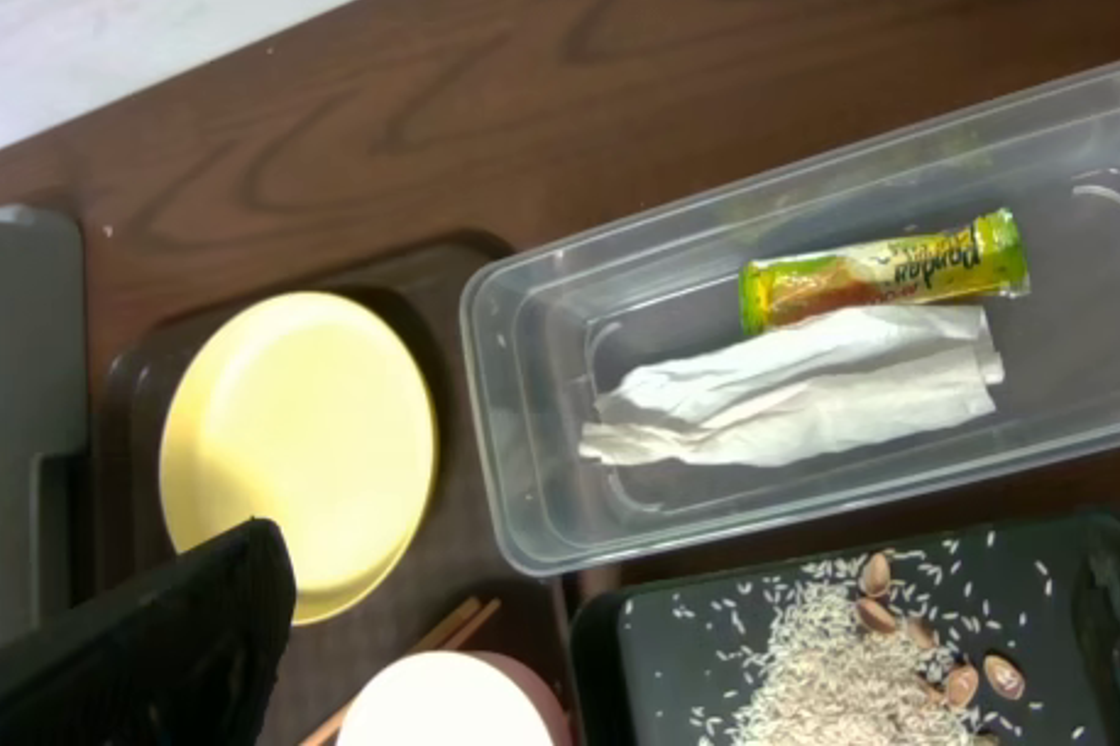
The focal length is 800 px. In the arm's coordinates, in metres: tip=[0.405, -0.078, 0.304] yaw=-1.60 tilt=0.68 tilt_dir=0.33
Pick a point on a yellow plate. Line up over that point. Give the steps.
Yellow plate: pixel (302, 424)
Spot straight below the gripper: (841, 498)
Offset right in the image ≈ -0.316 m
Offset up in the image ≈ 0.035 m
Image right, in the arm's axes = (cos(yaw), sin(yaw)) = (cos(-1.60), sin(-1.60)) = (-0.029, -1.000)
Image up, in the arm's axes = (-sin(yaw), cos(yaw)) = (1.000, -0.029)
Move = offset right × image right + offset up × image up = -0.316 × (-0.029, -1.000) + 0.035 × (1.000, -0.029) = (0.044, 0.315) m
New position = tip + move = (0.405, -0.078) + (0.044, 0.315) = (0.449, 0.237) m
Distance to move = √(0.044² + 0.315²) = 0.318 m
Lined up before the move (within 0.02 m)? 0.318 ≥ 0.02, so no
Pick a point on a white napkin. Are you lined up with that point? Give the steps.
White napkin: pixel (871, 375)
Spot straight below the gripper: (841, 498)
Offset right in the image ≈ 0.016 m
Offset up in the image ≈ 0.056 m
Image right, in the arm's axes = (cos(yaw), sin(yaw)) = (cos(-1.60), sin(-1.60)) = (-0.029, -1.000)
Image up, in the arm's axes = (-sin(yaw), cos(yaw)) = (1.000, -0.029)
Move = offset right × image right + offset up × image up = 0.016 × (-0.029, -1.000) + 0.056 × (1.000, -0.029) = (0.056, -0.018) m
New position = tip + move = (0.405, -0.078) + (0.056, -0.018) = (0.461, -0.096) m
Distance to move = √(0.056² + (-0.018)²) = 0.059 m
Lined up (within 0.02 m)? 0.059 ≥ 0.02, so no
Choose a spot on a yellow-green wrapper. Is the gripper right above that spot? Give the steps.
Yellow-green wrapper: pixel (964, 260)
Spot straight below the gripper: (841, 498)
Offset right in the image ≈ 0.060 m
Offset up in the image ≈ 0.108 m
Image right, in the arm's axes = (cos(yaw), sin(yaw)) = (cos(-1.60), sin(-1.60)) = (-0.029, -1.000)
Image up, in the arm's axes = (-sin(yaw), cos(yaw)) = (1.000, -0.029)
Move = offset right × image right + offset up × image up = 0.060 × (-0.029, -1.000) + 0.108 × (1.000, -0.029) = (0.106, -0.063) m
New position = tip + move = (0.405, -0.078) + (0.106, -0.063) = (0.511, -0.141) m
Distance to move = √(0.106² + (-0.063)²) = 0.123 m
Lined up (within 0.02 m)? 0.123 ≥ 0.02, so no
